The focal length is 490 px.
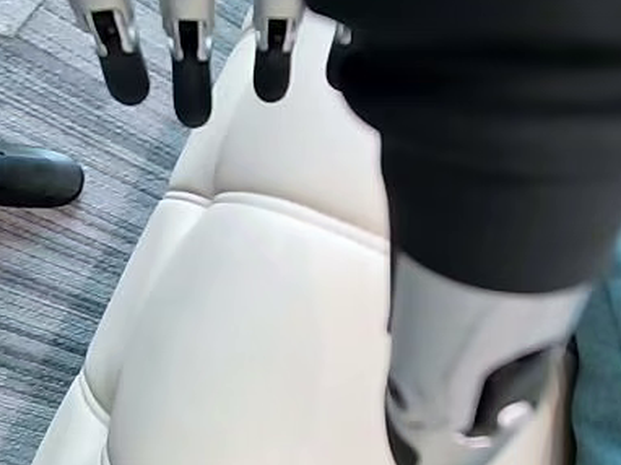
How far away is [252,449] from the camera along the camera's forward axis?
0.27 m

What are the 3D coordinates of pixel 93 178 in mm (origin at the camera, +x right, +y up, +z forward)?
(-267, 67, 571)

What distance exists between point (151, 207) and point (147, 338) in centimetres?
30.0

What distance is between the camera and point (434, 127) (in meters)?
0.07

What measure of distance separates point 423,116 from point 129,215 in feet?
1.91

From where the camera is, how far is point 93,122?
1.864 feet

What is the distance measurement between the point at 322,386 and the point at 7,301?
0.43 meters

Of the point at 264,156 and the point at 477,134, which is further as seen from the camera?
the point at 264,156

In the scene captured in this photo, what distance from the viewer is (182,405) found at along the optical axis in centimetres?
28.4

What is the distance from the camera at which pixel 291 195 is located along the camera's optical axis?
0.31m

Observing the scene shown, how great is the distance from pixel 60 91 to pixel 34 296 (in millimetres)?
246

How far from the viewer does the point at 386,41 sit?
64 mm

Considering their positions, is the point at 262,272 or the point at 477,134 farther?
the point at 262,272

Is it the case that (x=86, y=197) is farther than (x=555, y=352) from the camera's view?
Yes

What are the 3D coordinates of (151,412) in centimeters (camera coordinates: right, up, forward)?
(-9.7, -10.9, 29.6)

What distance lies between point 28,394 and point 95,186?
0.25 meters

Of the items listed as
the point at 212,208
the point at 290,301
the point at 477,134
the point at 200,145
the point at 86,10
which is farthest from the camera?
the point at 200,145

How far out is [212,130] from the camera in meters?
0.44

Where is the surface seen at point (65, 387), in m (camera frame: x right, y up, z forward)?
(-0.291, -0.185, 0.563)

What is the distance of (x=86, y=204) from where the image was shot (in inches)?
22.37

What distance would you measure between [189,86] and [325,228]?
0.15 m

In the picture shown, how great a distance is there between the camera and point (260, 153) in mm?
334

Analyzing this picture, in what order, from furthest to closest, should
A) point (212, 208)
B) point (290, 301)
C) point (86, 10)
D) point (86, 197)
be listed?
point (86, 197), point (212, 208), point (290, 301), point (86, 10)
